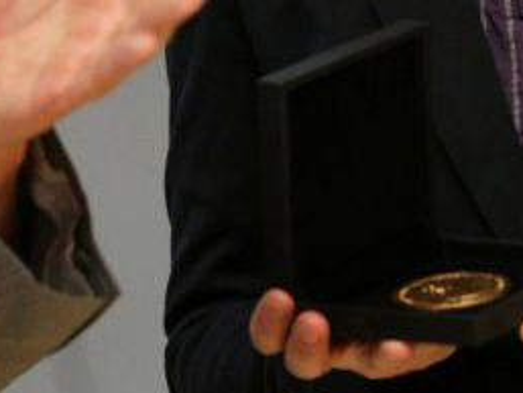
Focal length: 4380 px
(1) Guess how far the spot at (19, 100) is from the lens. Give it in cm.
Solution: 176.4
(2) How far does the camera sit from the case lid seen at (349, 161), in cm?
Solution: 199.9
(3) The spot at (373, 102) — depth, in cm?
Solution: 200.4
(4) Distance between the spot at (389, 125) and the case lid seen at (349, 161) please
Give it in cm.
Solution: 3.5
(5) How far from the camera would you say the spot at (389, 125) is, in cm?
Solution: 202.2
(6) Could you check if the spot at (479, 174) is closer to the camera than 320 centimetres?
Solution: Yes.
